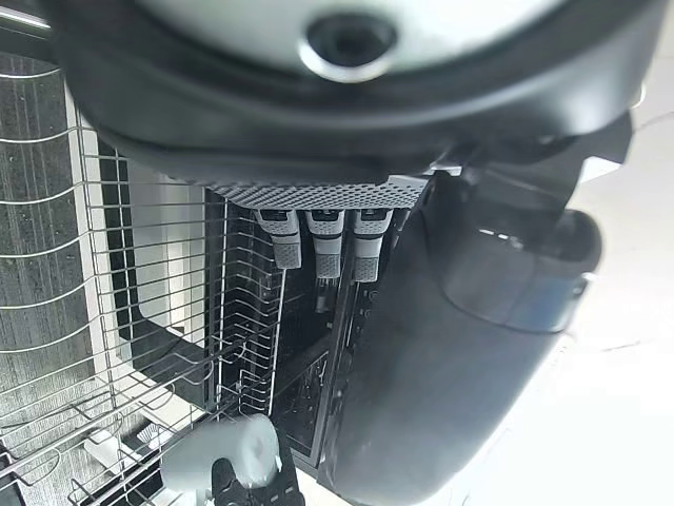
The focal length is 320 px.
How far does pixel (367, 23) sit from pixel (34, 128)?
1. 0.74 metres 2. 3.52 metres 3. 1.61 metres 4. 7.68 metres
1
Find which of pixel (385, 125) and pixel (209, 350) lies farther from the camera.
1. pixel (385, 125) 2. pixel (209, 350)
2
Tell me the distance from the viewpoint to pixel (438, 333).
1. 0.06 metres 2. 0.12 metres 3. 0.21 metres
1
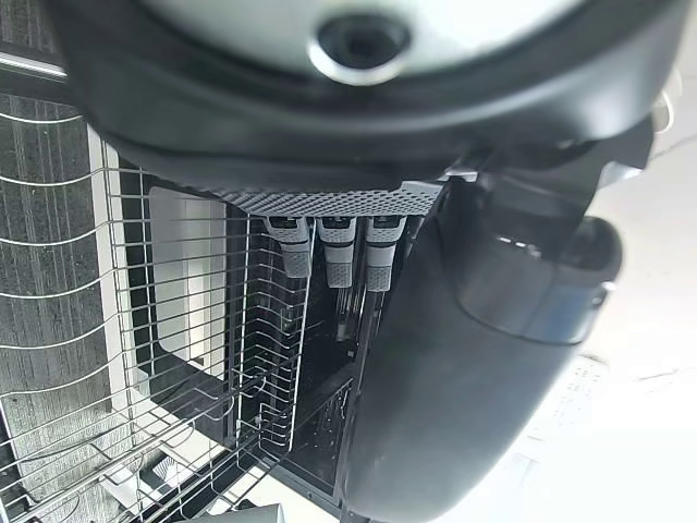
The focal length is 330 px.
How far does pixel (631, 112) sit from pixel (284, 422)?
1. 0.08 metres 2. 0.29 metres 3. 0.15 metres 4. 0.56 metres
4
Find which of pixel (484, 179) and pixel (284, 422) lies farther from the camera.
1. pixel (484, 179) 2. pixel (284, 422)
2
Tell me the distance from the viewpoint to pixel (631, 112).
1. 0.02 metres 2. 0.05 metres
2
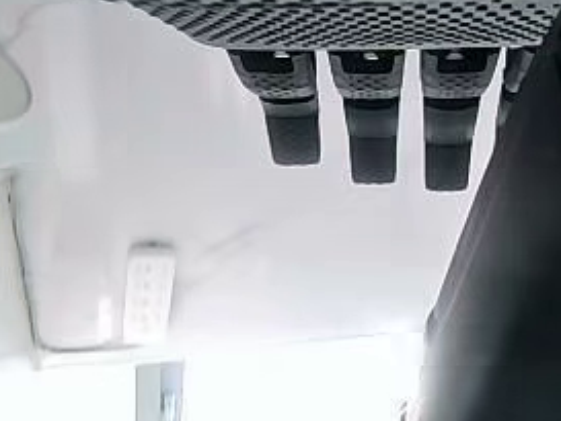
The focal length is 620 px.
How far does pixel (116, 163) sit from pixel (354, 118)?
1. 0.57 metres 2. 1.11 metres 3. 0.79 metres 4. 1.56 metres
3
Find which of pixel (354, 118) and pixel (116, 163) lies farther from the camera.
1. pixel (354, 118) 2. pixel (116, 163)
2
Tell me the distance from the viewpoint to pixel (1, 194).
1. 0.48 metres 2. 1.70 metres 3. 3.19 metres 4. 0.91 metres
4
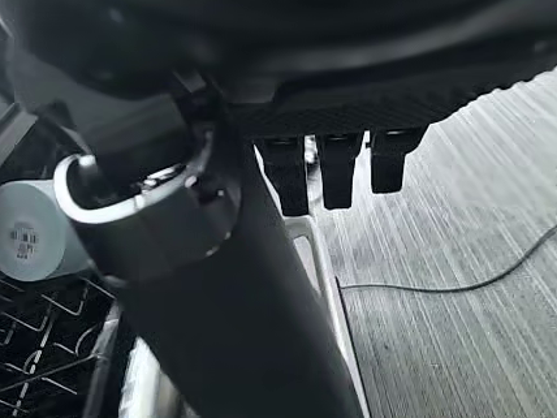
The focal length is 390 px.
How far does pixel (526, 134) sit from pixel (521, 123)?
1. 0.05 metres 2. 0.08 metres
1
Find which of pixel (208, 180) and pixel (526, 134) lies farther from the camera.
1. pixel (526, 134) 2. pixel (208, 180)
1
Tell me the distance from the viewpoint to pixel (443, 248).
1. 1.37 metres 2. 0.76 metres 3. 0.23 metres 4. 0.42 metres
2
